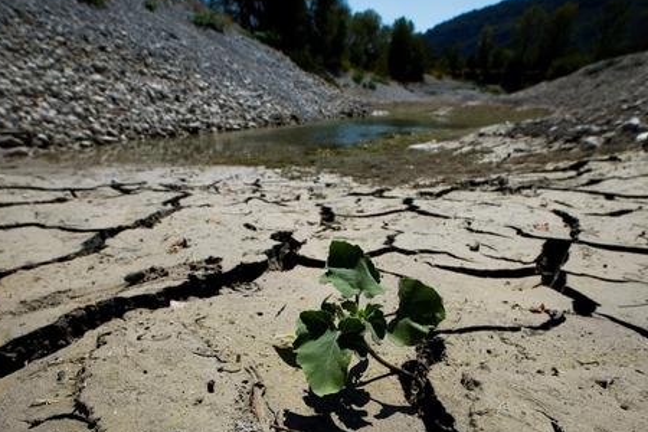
Distance (the green leaf at x=416, y=313, the green shrub at x=357, y=323):
7.9 cm
the green shrub at x=357, y=323 span across:
16.2 cm
the green leaf at x=416, y=313 grip opening:
4.9 cm
distance from camera to the green shrub at x=357, y=323:
50.3 cm
